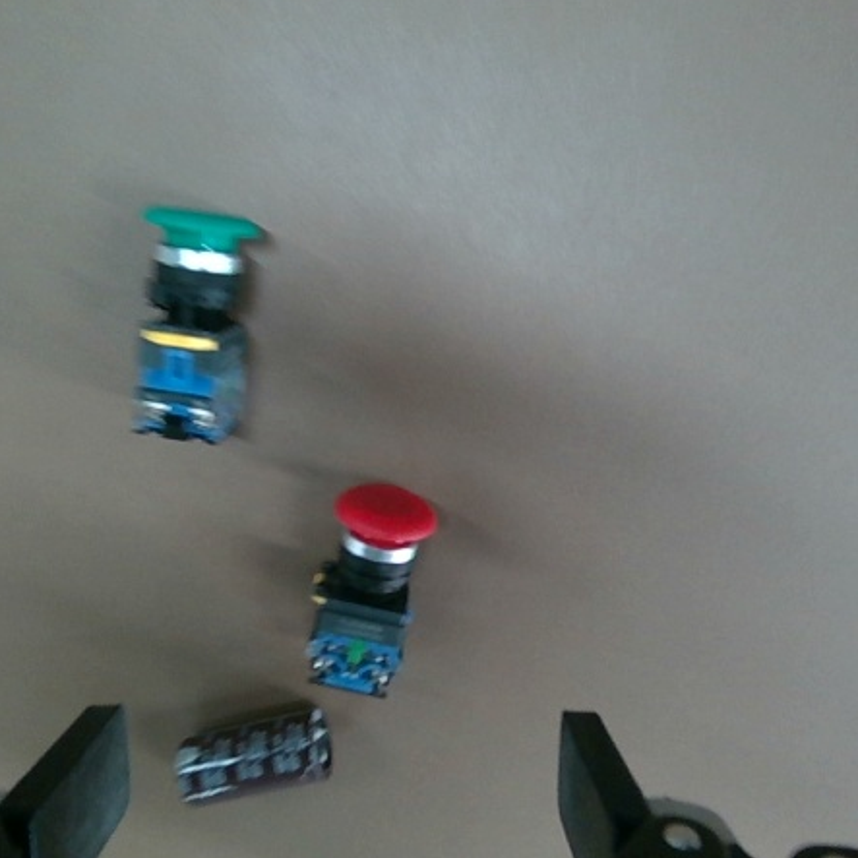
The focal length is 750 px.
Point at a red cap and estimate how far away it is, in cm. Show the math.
Location: (384, 514)
Edges: (337, 515), (434, 515)
Size in the image = 434 - 337 = 97 px
Actual size ≈ 3.7 cm
Distance from the camera = focal length * actual size / size in the image = 750 * 3.7 / 97 = 28.6 cm
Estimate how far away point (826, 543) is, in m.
0.302
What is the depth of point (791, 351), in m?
0.280
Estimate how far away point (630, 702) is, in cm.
32.6
